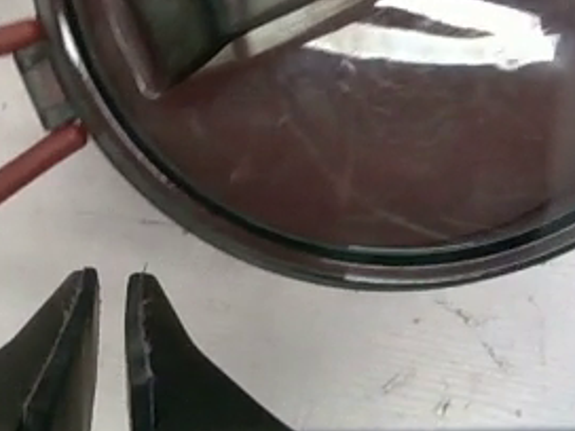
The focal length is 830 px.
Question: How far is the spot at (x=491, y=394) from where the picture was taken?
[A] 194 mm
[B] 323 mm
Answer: B

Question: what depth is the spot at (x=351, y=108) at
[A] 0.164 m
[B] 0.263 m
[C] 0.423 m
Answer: A

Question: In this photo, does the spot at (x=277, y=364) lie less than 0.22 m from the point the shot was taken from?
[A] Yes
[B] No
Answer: B

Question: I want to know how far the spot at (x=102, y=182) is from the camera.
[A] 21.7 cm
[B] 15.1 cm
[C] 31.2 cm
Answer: C

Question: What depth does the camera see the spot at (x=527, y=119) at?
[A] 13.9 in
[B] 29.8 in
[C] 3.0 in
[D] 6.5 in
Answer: D

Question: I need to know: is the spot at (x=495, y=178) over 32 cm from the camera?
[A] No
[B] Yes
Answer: A

